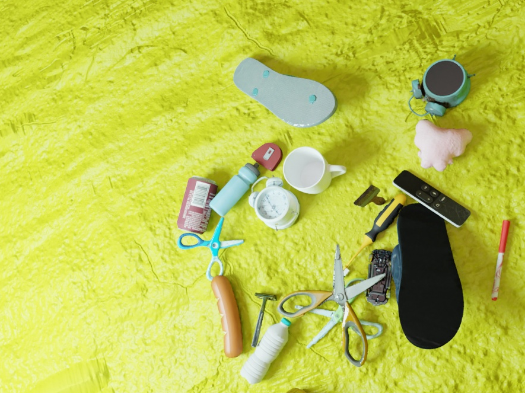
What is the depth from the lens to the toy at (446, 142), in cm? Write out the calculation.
Opposite edges: (415, 125), (472, 139)
Real size parallel to the image plane ≈ 10.6 cm
Apparent size = √((472 − 415)² + (139 − 125)²) = 59 px
Focal length ≈ 540 px
Depth = focal length × real size / apparent size = 540 × 10.6 / 59 = 97.0 cm
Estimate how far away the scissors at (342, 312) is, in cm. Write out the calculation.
Opposite edges: (281, 299), (367, 357)
Real size parallel to the image plane ≈ 19.0 cm
Apparent size = √((367 − 281)² + (357 − 299)²) = 104 px
Depth = focal length × real size / apparent size = 540 × 19.0 / 104 = 98.7 cm
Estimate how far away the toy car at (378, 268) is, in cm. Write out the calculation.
Opposite edges: (382, 249), (375, 305)
Real size parallel to the image plane ≈ 10.4 cm
Apparent size = √((382 − 375)² + (305 − 249)²) = 56 px
Depth = focal length × real size / apparent size = 540 × 10.4 / 56 = 100.3 cm
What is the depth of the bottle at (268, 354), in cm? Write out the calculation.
Opposite edges: (288, 319), (247, 381)
Real size parallel to the image plane ≈ 14.1 cm
Apparent size = √((288 − 247)² + (381 − 319)²) = 74 px
Depth = focal length × real size / apparent size = 540 × 14.1 / 74 = 102.9 cm
